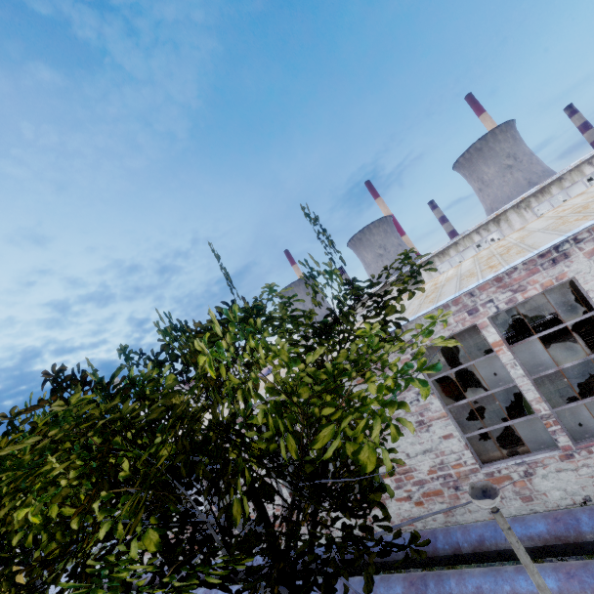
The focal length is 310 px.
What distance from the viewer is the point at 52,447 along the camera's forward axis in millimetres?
3391

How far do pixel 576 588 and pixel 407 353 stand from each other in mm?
4733

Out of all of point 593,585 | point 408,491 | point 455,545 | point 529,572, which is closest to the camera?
point 529,572

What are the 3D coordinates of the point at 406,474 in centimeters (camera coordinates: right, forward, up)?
(299, 837, -483)

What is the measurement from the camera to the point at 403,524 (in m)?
3.85

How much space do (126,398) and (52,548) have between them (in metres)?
1.63

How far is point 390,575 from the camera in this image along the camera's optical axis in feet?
18.6

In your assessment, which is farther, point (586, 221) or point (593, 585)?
point (586, 221)

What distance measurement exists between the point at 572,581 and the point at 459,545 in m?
1.93

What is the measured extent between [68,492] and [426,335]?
319 centimetres

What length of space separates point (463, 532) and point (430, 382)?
313cm

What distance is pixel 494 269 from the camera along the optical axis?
285 inches

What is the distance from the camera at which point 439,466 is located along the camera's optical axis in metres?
7.90

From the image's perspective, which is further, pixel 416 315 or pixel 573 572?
pixel 416 315

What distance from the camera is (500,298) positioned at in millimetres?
6803

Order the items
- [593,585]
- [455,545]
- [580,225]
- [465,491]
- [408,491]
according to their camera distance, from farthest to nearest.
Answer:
[408,491]
[465,491]
[580,225]
[455,545]
[593,585]

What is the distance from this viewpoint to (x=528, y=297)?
6540mm

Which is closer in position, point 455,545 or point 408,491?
point 455,545

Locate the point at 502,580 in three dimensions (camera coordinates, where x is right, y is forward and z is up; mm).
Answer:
(3016, 4476, -4166)

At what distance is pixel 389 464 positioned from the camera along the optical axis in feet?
7.83

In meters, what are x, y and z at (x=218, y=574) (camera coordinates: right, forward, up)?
(-0.67, 2.66, -2.39)

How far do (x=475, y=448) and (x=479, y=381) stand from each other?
6741 millimetres

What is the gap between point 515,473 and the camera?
7.01 metres
